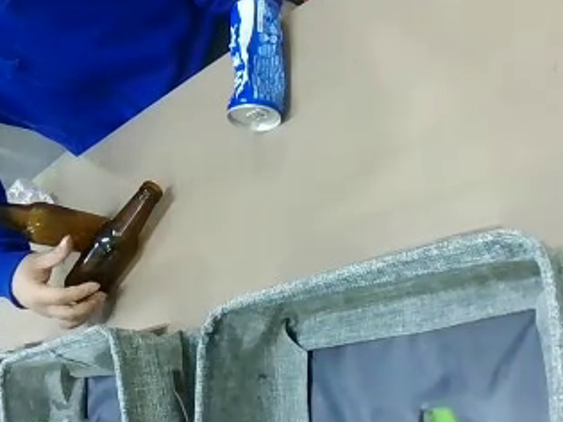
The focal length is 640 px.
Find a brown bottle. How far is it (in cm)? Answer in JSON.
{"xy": [106, 260], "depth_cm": 77.2}
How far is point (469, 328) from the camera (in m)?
0.400
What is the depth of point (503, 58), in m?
0.420
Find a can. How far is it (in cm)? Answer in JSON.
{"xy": [256, 108], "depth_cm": 58.6}
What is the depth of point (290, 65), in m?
0.609
